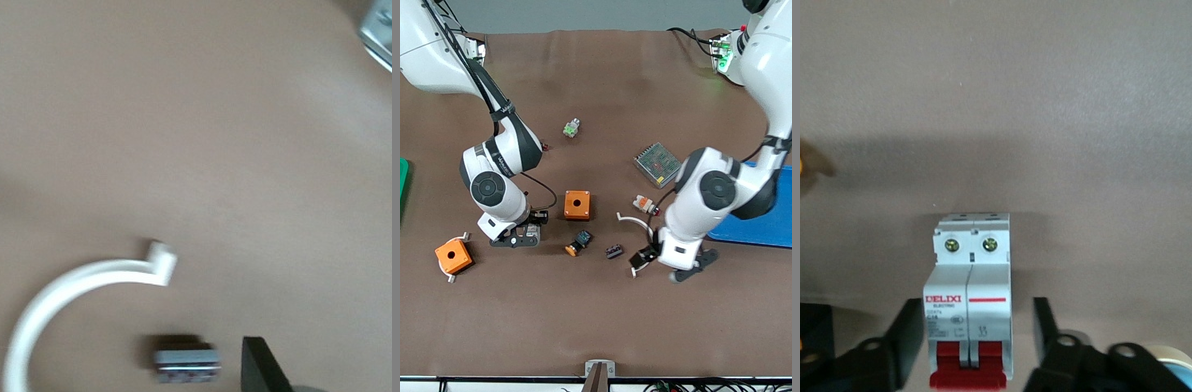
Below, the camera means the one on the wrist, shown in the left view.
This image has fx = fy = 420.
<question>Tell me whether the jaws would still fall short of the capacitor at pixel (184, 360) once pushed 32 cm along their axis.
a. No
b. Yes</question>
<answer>a.</answer>
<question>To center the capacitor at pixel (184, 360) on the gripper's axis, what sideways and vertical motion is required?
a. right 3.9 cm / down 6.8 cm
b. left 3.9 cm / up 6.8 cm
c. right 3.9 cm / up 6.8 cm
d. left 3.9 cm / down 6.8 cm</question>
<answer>a.</answer>
